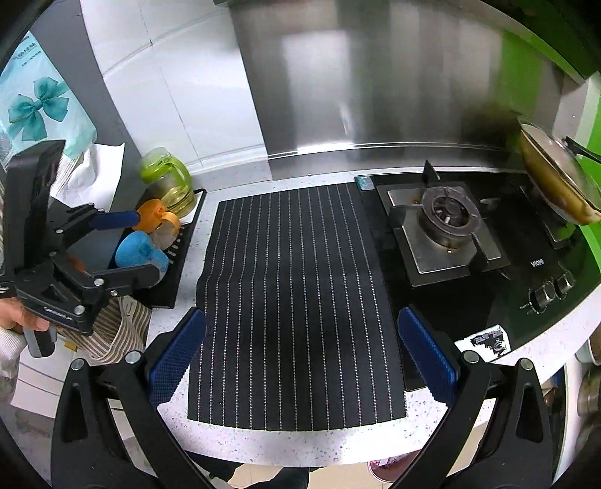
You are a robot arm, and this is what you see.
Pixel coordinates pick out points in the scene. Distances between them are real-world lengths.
Q: distance between the point at 468,333 and the point at 455,87?
About 18.4 inches.

Please report how much more distance separates the camera from the small teal block seen at 364,182 than from the black striped mat seen at 297,301.
4.8 inches more distance.

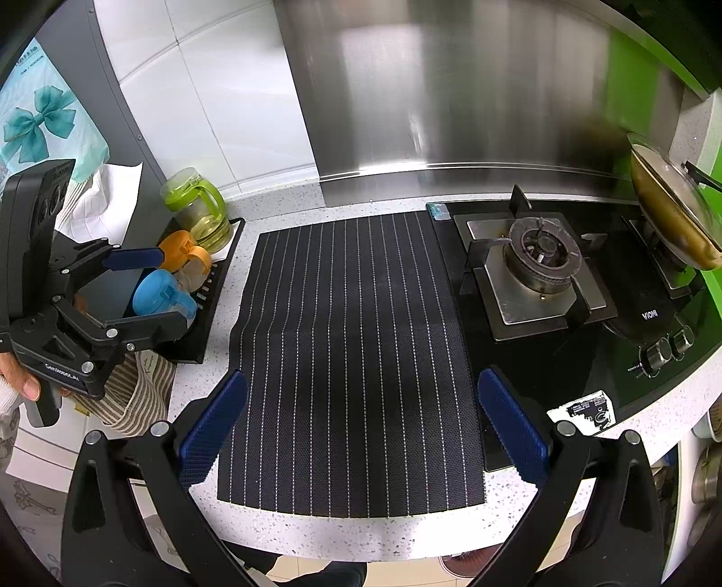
Q: distance between the striped cloth seen at 140,393 and the black gas stove seen at 563,361?
About 20.5 inches.

Please report how much more distance separates the camera from the black tray seen at 208,315 than from the black gas stove seen at 563,361.
4.8 inches more distance.

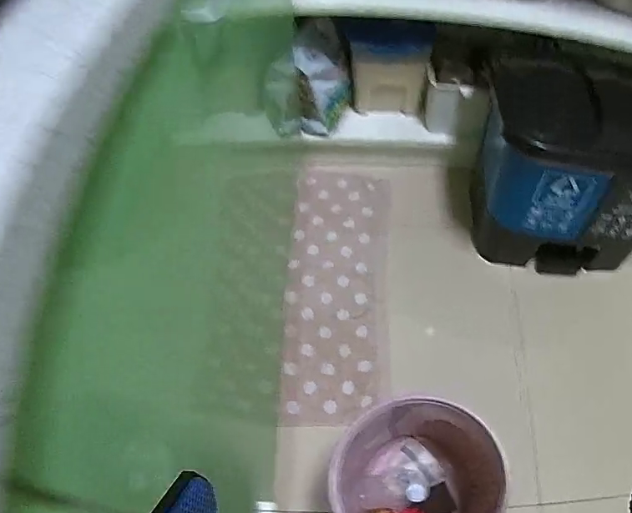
Q: distance between the polka-dot mat seen at 333,299 and the pink waste bin seen at 337,477?
About 19.1 inches.

Please report how much more distance separates the camera from the polka-dot mat seen at 333,299 than from the point at 34,253.
33.2 inches more distance.

